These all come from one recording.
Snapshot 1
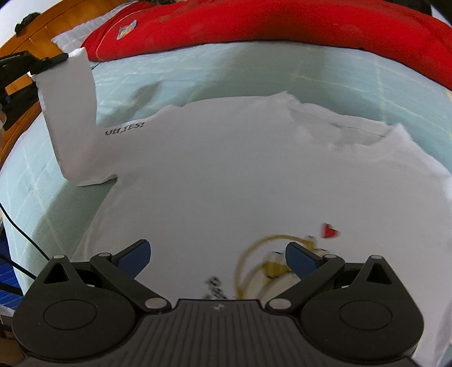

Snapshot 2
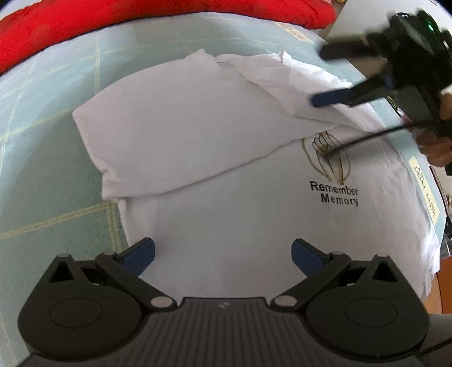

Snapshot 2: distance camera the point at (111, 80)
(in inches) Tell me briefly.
Roughly 9.2 inches from the viewpoint.
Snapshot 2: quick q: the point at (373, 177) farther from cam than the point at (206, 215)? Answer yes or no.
Yes.
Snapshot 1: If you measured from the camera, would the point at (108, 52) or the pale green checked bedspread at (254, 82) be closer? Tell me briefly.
Should be the pale green checked bedspread at (254, 82).
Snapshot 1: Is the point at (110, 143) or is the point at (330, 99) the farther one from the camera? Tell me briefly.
The point at (110, 143) lies farther out.
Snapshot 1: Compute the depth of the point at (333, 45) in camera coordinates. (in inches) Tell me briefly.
Maybe 13.1 inches.
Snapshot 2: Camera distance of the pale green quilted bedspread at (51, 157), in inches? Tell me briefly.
6.5 inches.
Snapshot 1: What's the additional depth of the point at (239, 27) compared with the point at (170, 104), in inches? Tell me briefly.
About 2.3 inches.
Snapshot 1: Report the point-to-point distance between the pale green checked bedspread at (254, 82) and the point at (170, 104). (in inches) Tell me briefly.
Looks like 5.9 inches.
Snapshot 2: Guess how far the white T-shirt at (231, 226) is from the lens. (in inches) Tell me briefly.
It's roughly 6.7 inches from the lens.
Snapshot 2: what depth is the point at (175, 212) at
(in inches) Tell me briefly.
I'd estimate 6.5 inches.
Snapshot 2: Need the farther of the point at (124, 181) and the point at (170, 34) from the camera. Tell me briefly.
That's the point at (170, 34).
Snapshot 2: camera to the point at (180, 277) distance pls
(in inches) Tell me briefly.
It's 5.7 inches away.
